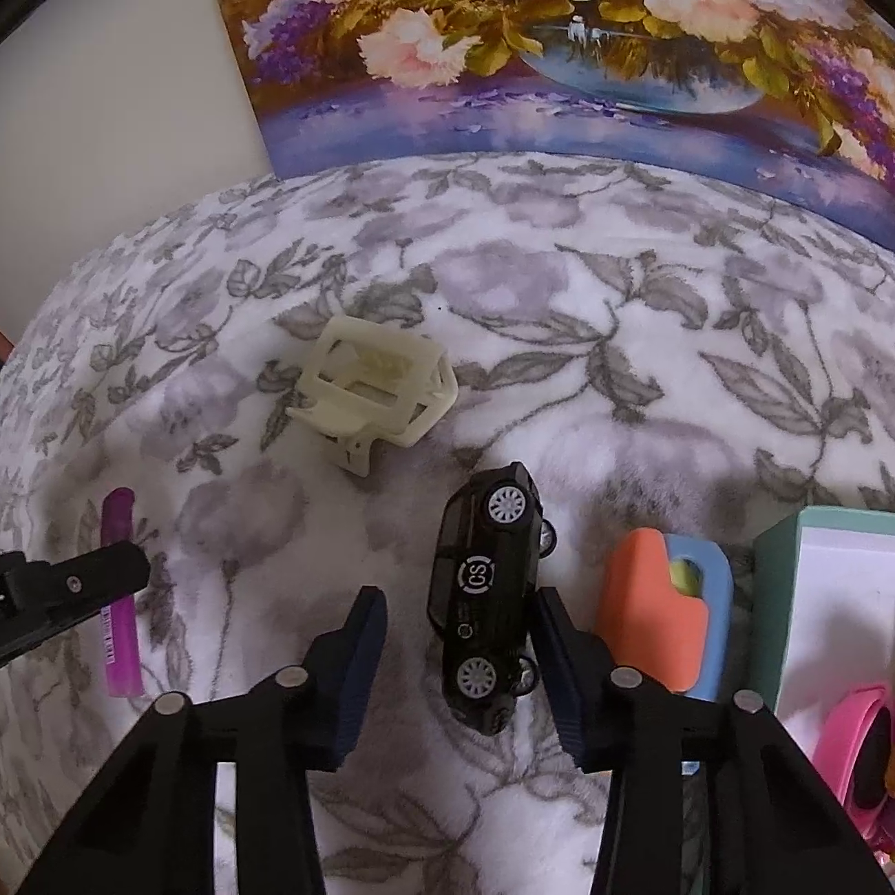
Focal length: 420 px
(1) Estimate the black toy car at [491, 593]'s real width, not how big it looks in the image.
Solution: 2.6 cm
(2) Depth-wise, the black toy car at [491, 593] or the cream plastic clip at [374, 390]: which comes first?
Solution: the black toy car
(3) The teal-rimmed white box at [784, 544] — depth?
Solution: 9.3 cm
